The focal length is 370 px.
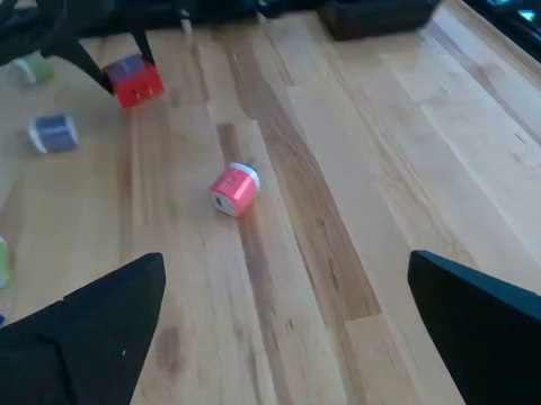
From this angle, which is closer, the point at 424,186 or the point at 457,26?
the point at 424,186

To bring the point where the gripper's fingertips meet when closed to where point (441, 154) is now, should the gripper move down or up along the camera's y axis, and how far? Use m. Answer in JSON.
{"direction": "up", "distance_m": 0.065}

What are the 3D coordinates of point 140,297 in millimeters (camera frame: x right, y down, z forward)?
(-31, 23, 87)

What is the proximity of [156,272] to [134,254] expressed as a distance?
0.695 feet

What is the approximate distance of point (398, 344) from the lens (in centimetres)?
25.2

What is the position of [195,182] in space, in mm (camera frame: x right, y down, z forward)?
(-70, -18, 339)

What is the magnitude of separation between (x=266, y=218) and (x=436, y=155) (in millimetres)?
181

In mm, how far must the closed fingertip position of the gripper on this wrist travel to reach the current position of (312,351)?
163

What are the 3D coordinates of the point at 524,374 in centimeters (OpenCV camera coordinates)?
(4.7, 3.2, 6.9)

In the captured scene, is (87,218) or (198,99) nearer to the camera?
(87,218)

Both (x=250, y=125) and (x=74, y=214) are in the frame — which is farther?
(x=250, y=125)

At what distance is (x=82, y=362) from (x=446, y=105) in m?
0.433

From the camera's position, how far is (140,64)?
375mm

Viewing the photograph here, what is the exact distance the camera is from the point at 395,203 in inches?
12.78

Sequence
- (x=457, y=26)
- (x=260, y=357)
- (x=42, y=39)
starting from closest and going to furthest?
(x=260, y=357) → (x=42, y=39) → (x=457, y=26)

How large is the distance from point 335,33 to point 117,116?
294mm

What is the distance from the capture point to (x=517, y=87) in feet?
1.397

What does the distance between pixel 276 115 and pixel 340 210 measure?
0.138 metres

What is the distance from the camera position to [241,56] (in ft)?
1.528

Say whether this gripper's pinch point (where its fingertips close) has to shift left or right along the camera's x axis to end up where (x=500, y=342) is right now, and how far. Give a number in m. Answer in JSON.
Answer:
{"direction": "right", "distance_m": 0.039}

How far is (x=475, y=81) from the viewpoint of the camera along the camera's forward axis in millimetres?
432

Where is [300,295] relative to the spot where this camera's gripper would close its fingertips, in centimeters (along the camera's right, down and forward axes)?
(1.4, 5.1, 16.4)

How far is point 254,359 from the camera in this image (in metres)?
0.245

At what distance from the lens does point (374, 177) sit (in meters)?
0.343

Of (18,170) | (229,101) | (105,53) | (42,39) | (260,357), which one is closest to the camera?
(260,357)

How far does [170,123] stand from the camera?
1.277 feet

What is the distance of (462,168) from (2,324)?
403 millimetres
